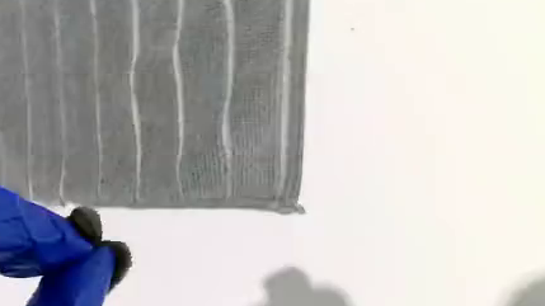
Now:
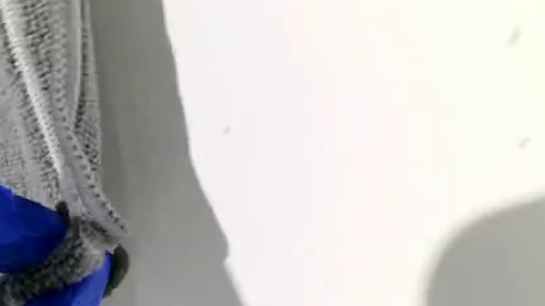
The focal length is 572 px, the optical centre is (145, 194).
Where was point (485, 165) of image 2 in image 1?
out of view
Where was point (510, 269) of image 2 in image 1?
out of view
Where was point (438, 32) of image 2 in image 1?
out of view
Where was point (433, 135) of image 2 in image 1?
out of view
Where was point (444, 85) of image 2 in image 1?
out of view
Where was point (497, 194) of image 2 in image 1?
out of view
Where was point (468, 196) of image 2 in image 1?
out of view
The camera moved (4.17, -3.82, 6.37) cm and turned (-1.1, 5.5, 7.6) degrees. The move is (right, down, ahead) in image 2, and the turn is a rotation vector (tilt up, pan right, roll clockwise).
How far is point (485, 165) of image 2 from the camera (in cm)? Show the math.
In image 1: out of view, so can't triangulate
Depth by eye ≈ 11.9 cm
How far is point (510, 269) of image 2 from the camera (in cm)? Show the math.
In image 1: out of view, so can't triangulate
Depth by eye ≈ 12.1 cm
